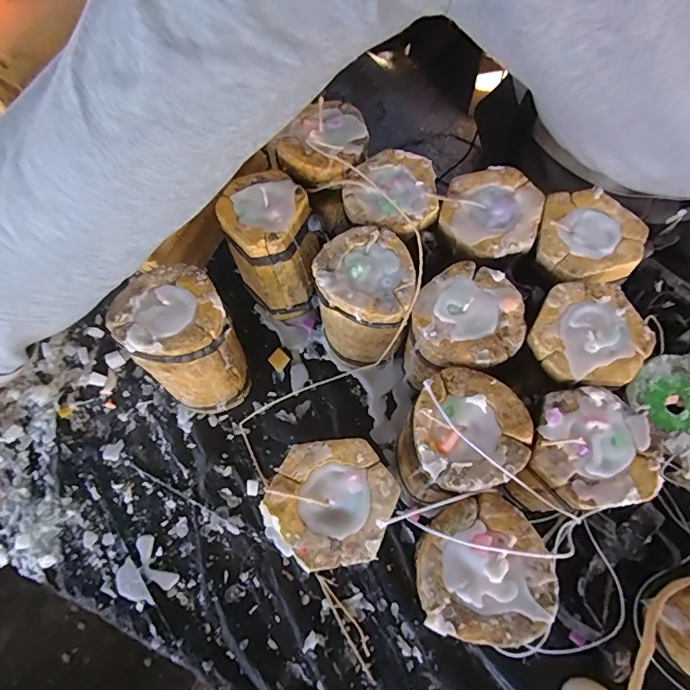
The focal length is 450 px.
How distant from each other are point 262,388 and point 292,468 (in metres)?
0.193

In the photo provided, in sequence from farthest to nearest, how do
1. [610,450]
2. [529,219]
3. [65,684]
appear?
[65,684], [529,219], [610,450]

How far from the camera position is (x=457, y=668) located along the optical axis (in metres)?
0.400

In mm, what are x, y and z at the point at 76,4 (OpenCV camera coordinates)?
(-186, -235, 309)

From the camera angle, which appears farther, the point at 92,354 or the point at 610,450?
the point at 92,354

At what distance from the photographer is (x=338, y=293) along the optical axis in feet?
1.247

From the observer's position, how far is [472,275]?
1.262 feet

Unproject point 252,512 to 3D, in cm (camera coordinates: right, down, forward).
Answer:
(-9.7, 17.5, 46.6)

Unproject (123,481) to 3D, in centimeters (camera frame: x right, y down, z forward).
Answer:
(-23.7, 14.6, 47.9)

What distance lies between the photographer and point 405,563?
17.35 inches

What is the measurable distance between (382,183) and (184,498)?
37.8cm

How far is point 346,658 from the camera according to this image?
414 millimetres

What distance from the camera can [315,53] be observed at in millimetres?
189

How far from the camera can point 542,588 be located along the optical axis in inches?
11.43

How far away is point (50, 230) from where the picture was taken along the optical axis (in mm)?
249

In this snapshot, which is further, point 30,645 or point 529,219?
point 30,645

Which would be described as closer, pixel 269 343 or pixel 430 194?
pixel 430 194

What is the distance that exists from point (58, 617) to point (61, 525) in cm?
83.2

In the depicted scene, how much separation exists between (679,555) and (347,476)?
1.070 ft

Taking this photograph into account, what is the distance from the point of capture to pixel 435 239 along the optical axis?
0.431 metres

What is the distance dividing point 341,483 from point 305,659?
20.7cm

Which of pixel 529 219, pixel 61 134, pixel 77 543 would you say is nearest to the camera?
pixel 61 134

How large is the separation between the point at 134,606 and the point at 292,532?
9.42 inches
